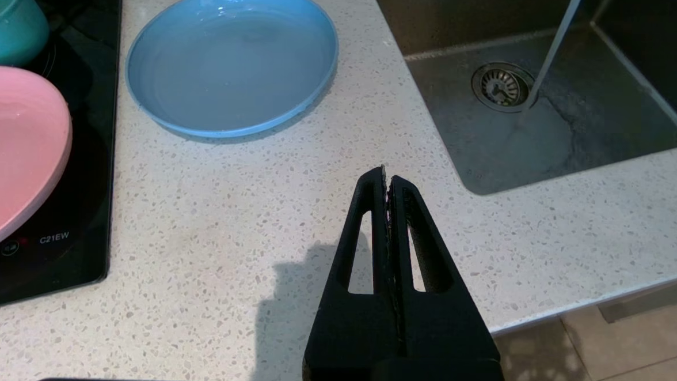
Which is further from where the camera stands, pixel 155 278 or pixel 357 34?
pixel 357 34

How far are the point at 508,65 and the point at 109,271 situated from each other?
68.1cm

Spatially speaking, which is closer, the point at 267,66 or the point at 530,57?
the point at 267,66

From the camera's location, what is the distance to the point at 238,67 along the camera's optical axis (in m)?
0.38

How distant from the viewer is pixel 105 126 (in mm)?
351

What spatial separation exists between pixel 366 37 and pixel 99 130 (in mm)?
282

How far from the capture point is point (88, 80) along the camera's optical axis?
1.243 ft

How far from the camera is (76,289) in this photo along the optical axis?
11.34 inches

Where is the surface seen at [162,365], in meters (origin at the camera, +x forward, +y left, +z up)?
(0.259, 0.124, -0.123)

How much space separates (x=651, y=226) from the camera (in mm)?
289

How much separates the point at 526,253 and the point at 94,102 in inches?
16.34

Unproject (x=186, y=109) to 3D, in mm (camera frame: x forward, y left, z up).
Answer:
(348, 141, 75)

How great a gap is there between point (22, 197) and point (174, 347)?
171mm

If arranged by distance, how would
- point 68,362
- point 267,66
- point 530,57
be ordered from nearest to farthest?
point 68,362, point 267,66, point 530,57

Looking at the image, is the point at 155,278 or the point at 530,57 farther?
the point at 530,57

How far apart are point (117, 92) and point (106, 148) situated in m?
0.07

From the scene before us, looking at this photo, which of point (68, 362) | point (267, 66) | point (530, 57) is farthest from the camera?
point (530, 57)

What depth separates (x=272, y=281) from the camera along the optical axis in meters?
0.28

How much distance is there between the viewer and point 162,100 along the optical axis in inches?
13.78

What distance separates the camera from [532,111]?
2.018ft

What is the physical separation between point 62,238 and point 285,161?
7.43 inches

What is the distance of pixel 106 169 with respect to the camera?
329mm

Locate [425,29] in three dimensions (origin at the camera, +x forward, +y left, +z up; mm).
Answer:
(644, -152, 280)
